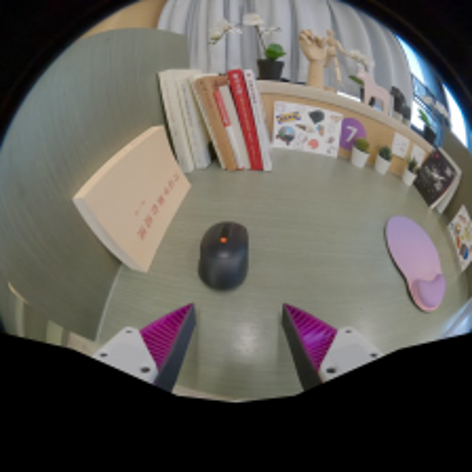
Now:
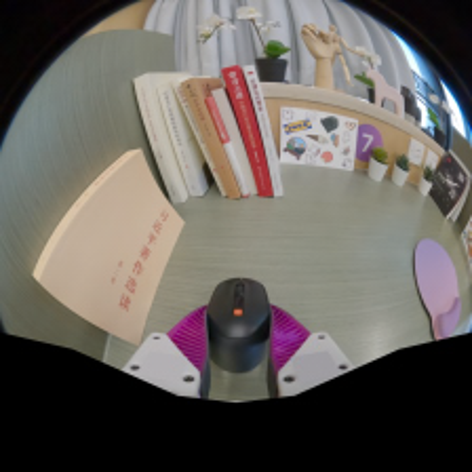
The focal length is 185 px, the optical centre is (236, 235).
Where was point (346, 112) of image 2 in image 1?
[332, 107]
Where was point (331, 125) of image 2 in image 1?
[318, 117]
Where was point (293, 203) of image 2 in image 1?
[279, 176]
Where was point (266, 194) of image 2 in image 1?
[257, 168]
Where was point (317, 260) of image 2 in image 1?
[293, 214]
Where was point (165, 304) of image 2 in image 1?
[172, 240]
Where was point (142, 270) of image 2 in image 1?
[157, 212]
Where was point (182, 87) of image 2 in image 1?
[196, 82]
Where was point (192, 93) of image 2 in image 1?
[204, 88]
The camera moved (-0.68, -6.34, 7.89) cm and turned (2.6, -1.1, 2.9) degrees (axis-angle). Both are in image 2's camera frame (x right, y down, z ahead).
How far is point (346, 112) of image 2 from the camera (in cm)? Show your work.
In image 1: (332, 107)
Lens distortion: too large to triangulate
Estimated depth ≈ 31.9 cm
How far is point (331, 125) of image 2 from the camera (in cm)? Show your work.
In image 1: (318, 117)
Lens distortion: too large to triangulate
Estimated depth ≈ 35.0 cm
